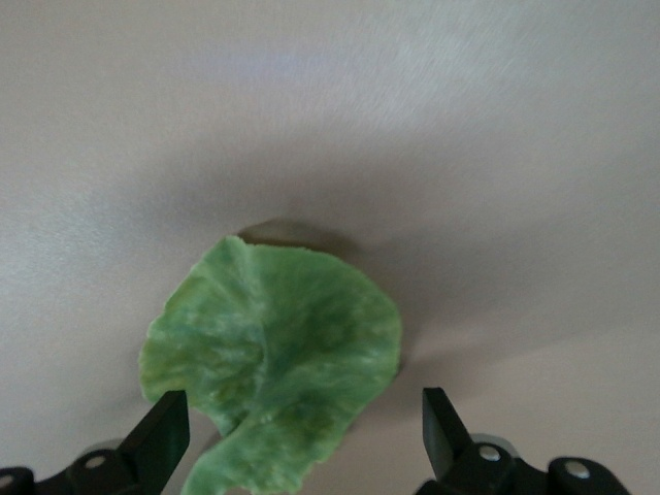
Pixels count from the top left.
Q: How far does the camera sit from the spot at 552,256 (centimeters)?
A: About 15.8 centimeters
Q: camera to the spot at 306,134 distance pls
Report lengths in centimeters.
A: About 15.0 centimeters
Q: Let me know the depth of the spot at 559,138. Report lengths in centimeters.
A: About 14.5 centimeters
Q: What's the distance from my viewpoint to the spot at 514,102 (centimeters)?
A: About 14.2 centimeters
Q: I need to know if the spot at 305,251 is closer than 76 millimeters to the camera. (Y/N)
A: N
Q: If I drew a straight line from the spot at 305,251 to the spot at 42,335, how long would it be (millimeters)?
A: About 133 millimeters
